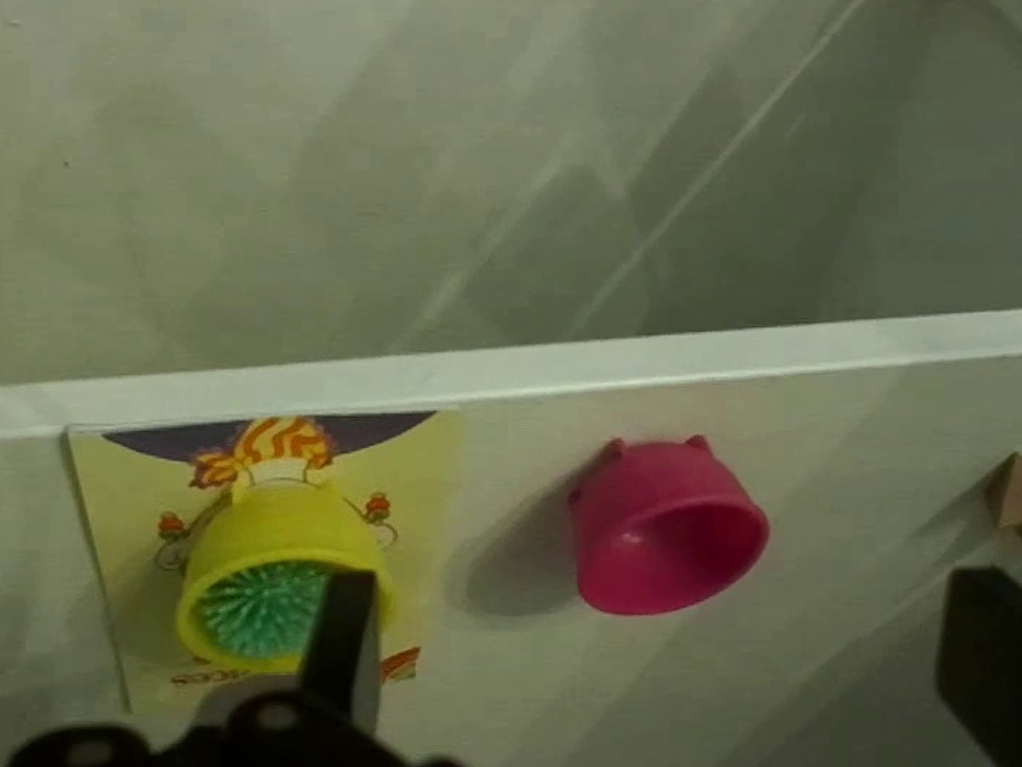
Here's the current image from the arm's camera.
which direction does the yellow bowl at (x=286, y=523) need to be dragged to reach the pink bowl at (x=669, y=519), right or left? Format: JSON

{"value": "right"}

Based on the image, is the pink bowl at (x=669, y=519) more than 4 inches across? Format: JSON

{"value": false}

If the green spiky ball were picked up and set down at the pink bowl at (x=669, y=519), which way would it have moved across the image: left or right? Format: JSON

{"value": "right"}

